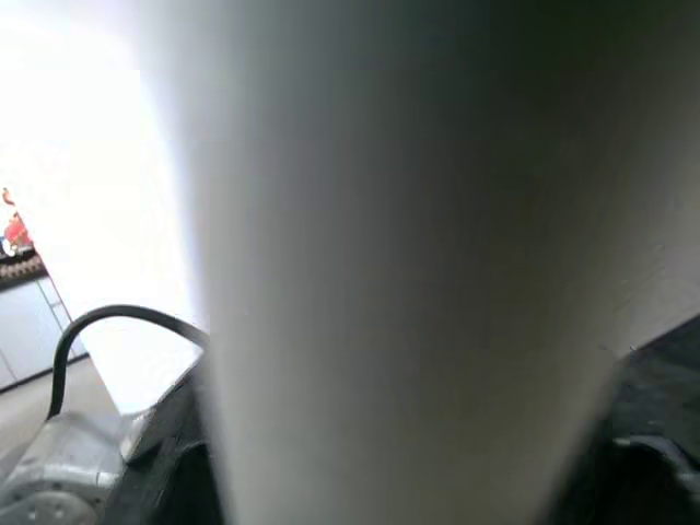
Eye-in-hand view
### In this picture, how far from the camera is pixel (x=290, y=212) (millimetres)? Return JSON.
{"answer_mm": 88}

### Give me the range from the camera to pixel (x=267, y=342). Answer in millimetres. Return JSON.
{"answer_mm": 70}

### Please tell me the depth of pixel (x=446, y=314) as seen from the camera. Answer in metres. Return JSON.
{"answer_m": 0.085}

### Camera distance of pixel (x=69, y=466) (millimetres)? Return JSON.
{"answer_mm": 212}

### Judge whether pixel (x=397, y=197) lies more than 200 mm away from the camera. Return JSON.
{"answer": false}

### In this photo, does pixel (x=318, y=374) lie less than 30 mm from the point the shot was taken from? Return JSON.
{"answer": false}

